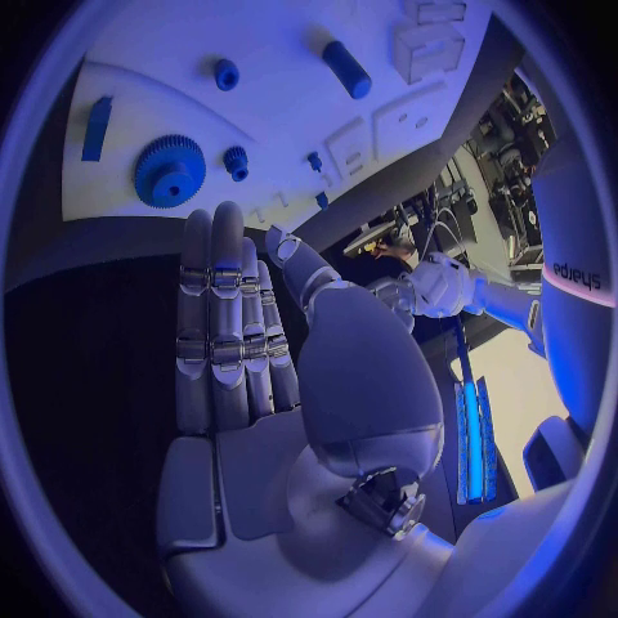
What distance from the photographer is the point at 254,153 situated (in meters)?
0.142

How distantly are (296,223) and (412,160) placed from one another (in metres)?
0.287

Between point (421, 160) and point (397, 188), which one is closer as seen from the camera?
point (421, 160)

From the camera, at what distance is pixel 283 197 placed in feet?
0.770

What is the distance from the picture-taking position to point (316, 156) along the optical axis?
181 millimetres

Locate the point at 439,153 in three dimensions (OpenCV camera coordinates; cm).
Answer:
(33.9, -31.1, 28.8)

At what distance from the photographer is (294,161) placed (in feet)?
0.592

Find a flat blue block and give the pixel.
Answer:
(97, 126)

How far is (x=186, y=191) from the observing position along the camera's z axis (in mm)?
112

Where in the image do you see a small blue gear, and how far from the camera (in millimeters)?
(236, 161), 123 millimeters

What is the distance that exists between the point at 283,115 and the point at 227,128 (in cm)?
4.7

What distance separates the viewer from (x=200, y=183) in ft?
0.399

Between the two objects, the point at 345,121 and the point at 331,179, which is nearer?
the point at 345,121

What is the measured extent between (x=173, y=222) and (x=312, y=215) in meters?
0.272

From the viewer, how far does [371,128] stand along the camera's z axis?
163 millimetres

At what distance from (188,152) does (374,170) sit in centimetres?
30.7

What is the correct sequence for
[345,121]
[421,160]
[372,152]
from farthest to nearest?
[421,160]
[372,152]
[345,121]

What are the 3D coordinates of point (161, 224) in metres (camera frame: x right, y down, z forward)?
(-0.164, -0.078, 0.151)

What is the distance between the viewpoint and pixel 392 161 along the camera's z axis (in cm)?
26.1

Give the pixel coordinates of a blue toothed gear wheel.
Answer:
(170,170)
